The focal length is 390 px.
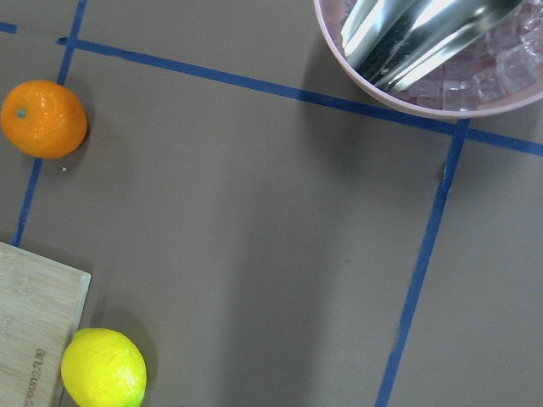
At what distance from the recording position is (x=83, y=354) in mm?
354

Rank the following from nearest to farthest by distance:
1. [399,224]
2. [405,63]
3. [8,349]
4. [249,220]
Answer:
[405,63], [399,224], [249,220], [8,349]

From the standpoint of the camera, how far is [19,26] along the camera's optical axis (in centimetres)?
43.4

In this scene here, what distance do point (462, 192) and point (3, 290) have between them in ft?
1.529

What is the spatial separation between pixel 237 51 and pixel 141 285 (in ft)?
0.833

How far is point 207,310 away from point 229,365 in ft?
0.186

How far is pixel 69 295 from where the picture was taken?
15.81 inches

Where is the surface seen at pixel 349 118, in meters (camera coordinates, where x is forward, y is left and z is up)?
(0.365, -0.072, 0.078)

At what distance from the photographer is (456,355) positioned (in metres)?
0.343

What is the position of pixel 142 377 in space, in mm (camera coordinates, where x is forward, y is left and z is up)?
(370, 122, -166)

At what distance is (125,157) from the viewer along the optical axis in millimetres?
406

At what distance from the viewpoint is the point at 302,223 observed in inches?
14.60

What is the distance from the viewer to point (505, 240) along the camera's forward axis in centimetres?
33.9

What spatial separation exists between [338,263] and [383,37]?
0.194 meters

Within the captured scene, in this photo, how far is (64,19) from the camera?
424 mm

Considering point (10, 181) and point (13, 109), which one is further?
point (10, 181)

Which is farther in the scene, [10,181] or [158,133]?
[10,181]

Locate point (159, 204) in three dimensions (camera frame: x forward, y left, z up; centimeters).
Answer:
(39.8, 11.4, -0.3)

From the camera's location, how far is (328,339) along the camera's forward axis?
36.3 cm

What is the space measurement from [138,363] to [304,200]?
219mm

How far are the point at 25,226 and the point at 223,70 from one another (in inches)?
10.70

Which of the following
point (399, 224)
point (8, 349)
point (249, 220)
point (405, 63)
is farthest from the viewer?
point (8, 349)
